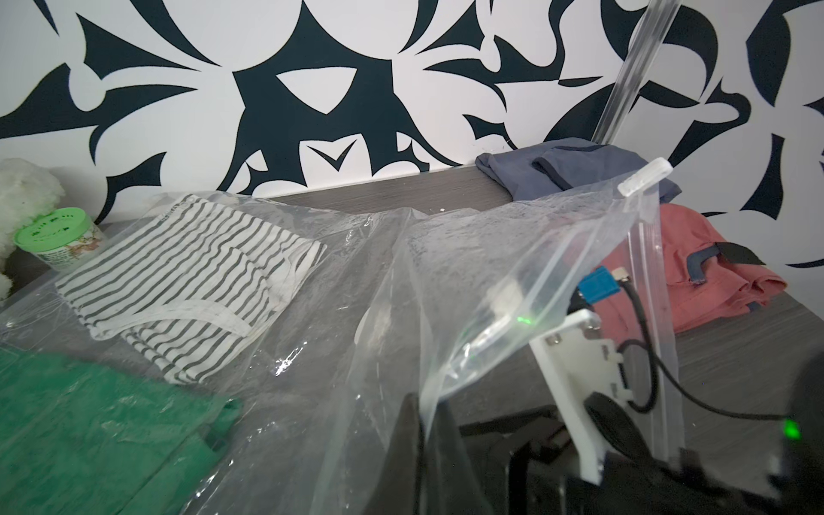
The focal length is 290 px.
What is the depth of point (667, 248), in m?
0.423
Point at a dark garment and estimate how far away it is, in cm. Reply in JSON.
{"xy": [545, 168], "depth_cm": 54.9}
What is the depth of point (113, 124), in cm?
40.1
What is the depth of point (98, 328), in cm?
31.2
